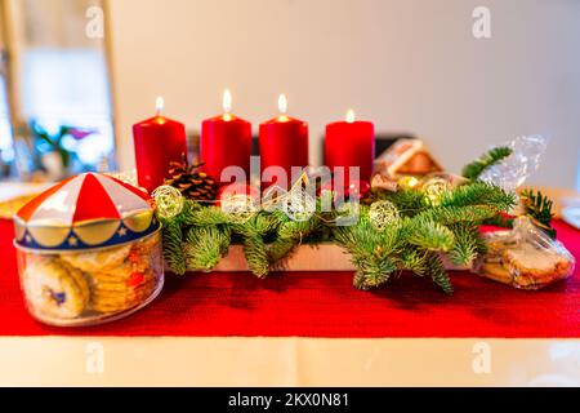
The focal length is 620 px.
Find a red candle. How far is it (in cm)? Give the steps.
Location: (157, 147)
Endpoints: (147, 190), (163, 100)
Apparent span = √((163 - 147)² + (190 - 100)²) = 91 px
True span ≈ 13.5 cm
Depth = focal length · true span / apparent span = 620 · 13.5 / 91 = 92.0 cm
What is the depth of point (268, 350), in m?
0.646
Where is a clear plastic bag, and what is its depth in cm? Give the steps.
Location: (525, 257)
Endpoints: (481, 258), (574, 262)
Apparent span = √((574 - 481)² + (262 - 258)²) = 93 px
True span ≈ 11.6 cm
Depth = focal length · true span / apparent span = 620 · 11.6 / 93 = 77.3 cm
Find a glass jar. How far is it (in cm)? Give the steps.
Location: (90, 282)
Endpoints: (23, 291), (163, 270)
Apparent span = √((163 - 23)² + (291 - 270)²) = 142 px
True span ≈ 15.1 cm
Depth = focal length · true span / apparent span = 620 · 15.1 / 142 = 65.9 cm
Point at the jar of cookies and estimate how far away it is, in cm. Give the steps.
Location: (88, 251)
Endpoints: (38, 319), (135, 189)
Apparent span = √((135 - 38)² + (319 - 189)²) = 162 px
True span ≈ 17.4 cm
Depth = focal length · true span / apparent span = 620 · 17.4 / 162 = 66.6 cm
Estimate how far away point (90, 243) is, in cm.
65.0
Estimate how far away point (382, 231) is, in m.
0.747
